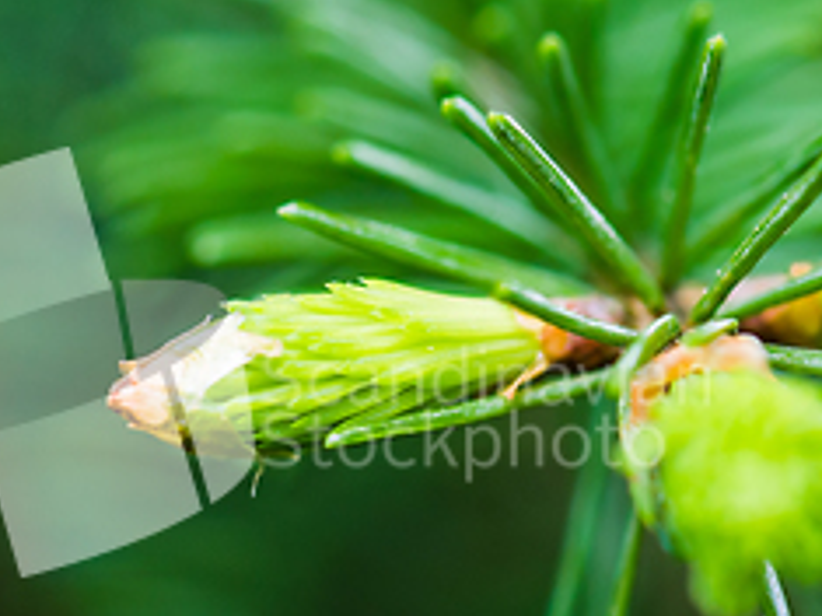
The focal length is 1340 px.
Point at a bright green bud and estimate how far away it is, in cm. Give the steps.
Pixel: (327, 362)
Endpoints: (110, 400), (543, 327)
Apparent span = √((543 - 110)² + (400 - 327)²) = 439 px
Actual span ≈ 2.2 cm
Distance from the camera = focal length · actual span / apparent span = 1340 · 2.2 / 439 = 6.7 cm
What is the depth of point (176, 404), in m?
0.07
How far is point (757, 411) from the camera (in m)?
0.06
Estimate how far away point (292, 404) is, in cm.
6.6
